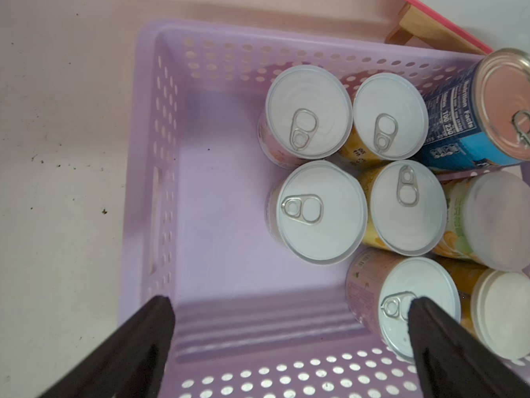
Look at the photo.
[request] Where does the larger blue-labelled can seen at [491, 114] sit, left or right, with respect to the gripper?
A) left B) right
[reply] B
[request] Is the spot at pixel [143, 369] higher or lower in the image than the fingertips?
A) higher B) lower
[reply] B
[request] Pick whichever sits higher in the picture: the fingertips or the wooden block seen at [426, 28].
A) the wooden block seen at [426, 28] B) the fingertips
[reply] A
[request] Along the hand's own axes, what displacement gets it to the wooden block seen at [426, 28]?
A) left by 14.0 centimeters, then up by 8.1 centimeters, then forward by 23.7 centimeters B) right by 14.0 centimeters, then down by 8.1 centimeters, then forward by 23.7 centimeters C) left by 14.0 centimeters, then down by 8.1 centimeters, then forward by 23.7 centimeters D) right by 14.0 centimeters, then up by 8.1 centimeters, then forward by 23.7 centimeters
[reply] D
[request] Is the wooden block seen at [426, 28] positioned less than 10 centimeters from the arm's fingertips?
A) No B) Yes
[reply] A
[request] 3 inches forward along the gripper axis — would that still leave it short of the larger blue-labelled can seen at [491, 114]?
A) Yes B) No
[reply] A
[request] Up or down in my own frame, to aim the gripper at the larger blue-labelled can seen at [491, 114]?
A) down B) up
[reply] B
